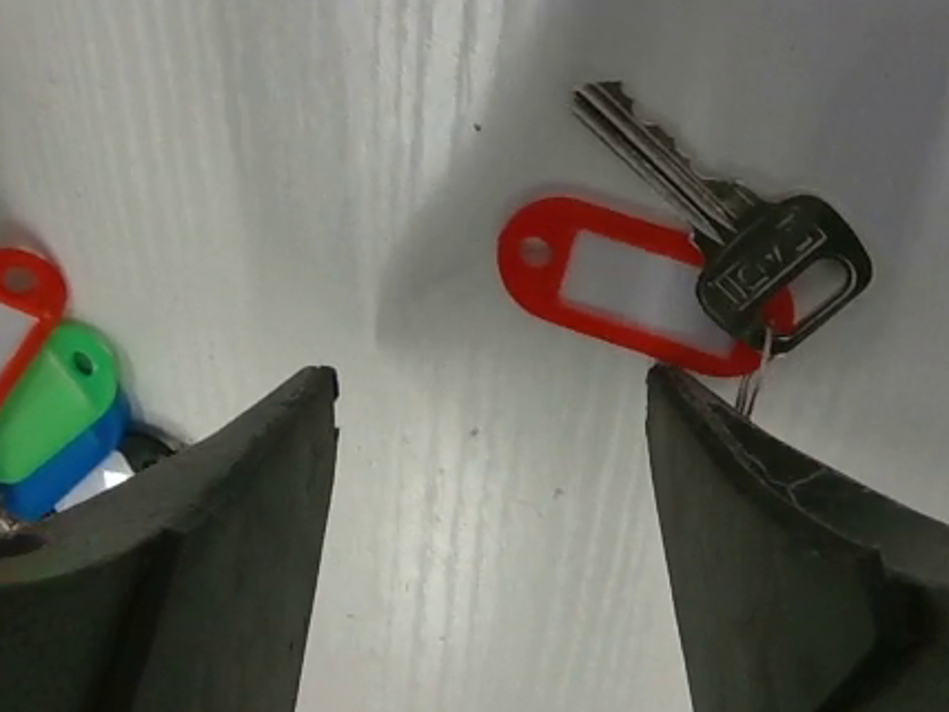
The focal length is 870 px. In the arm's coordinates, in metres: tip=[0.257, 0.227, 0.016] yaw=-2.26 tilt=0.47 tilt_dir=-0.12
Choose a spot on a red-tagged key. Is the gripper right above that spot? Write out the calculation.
Red-tagged key: pixel (604, 271)
Spot straight below the gripper: (506, 353)
Error right in the image ≈ 0.017 m
Error up in the image ≈ 0.019 m
Image right, in the arm's axes = (cos(yaw), sin(yaw)) = (cos(-2.26), sin(-2.26)) = (-0.636, -0.772)
Image up, in the arm's axes = (-sin(yaw), cos(yaw)) = (0.772, -0.636)
Move = error right * image right + error up * image up = 0.017 * (-0.636, -0.772) + 0.019 * (0.772, -0.636) = (0.004, -0.025) m
New position = tip + move = (0.257, 0.227) + (0.004, -0.025) = (0.261, 0.202) m
Length of the move = sqrt(0.004^2 + (-0.025)^2) = 0.025 m
Lined up (within 0.02 m)? 0.025 >= 0.02, so no
